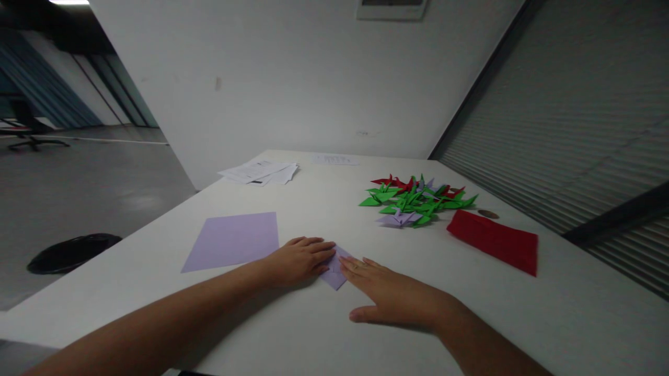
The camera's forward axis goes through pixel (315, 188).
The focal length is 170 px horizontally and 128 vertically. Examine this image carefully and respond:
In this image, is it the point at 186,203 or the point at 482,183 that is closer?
the point at 186,203

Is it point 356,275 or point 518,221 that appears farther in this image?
point 518,221

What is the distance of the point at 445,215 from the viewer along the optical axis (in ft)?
1.740

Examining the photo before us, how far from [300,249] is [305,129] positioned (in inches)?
41.39

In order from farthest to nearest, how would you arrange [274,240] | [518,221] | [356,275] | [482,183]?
[482,183] → [518,221] → [274,240] → [356,275]

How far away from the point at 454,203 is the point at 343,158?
624 millimetres

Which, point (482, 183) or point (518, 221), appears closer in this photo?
point (518, 221)

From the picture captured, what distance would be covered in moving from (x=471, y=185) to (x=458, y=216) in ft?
1.284

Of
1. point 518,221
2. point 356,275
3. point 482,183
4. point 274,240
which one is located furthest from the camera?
point 482,183

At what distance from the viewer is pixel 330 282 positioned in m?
0.329

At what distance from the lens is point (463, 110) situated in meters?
0.932

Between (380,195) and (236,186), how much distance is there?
1.780 ft

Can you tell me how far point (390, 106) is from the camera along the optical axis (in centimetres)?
107.1

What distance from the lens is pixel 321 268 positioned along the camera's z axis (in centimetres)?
33.8

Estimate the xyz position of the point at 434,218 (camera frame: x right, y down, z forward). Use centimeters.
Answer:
(38.1, 12.8, 52.8)

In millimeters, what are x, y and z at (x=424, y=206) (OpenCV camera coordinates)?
(355, 81, 536)

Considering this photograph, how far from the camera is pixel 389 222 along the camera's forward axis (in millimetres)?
487

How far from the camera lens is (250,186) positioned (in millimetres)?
658

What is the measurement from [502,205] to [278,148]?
1192 mm

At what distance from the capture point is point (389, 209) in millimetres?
528

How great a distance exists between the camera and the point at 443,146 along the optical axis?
105.7 cm

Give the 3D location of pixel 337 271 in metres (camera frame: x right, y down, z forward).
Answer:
(0.047, 0.237, 0.354)

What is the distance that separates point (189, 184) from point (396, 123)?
1.732m
